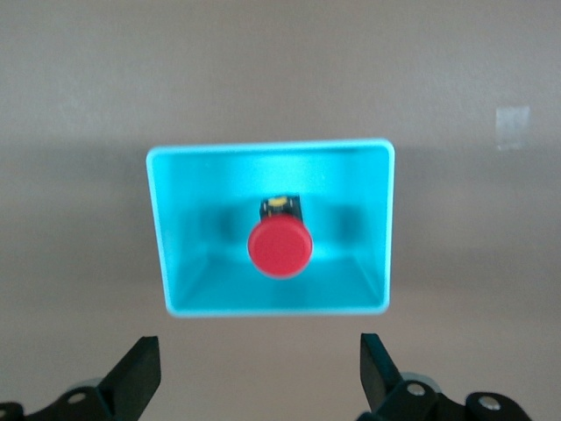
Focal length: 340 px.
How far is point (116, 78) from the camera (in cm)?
25.5
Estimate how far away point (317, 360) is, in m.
0.311
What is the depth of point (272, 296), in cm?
24.0
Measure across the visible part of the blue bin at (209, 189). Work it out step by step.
True size ≈ 14.3 cm
Opposite edges: (156, 231), (391, 225)
Size in pixels = √((391 − 156)² + (231 − 225)²) = 235 px
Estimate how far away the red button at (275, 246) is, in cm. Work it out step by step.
True size ≈ 3.7 cm
Opposite edges: (248, 246), (311, 246)
Size in pixels = 311 − 248 = 63 px
Depth = focal length × true size ÷ size in pixels = 340 × 3.7 ÷ 63 = 20.0 cm
